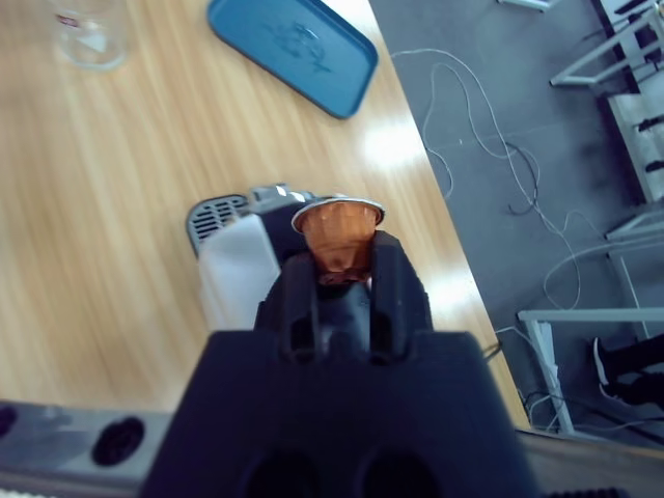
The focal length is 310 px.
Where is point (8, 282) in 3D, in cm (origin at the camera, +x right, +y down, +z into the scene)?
(-30.0, 1.8, 26.9)

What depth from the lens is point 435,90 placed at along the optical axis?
1.765 meters

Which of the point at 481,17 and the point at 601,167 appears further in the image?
the point at 601,167

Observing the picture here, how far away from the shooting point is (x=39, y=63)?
305 mm

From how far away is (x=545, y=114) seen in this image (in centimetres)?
224.7

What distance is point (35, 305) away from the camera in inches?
10.84

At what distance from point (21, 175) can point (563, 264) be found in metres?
2.495

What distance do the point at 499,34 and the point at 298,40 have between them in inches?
97.39

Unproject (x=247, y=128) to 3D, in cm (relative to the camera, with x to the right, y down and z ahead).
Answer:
(-12.0, -17.5, 39.8)

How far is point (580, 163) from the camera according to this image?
2.348 meters

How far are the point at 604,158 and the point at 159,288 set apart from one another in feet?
11.159

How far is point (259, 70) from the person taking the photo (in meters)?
0.421

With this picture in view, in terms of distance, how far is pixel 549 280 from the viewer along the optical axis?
1924mm

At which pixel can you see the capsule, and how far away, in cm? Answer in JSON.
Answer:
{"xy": [337, 233], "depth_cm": 10.5}

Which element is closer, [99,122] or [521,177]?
[99,122]

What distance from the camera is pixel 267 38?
432 mm

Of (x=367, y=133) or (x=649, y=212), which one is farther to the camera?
(x=649, y=212)

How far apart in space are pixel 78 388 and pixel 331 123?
434mm
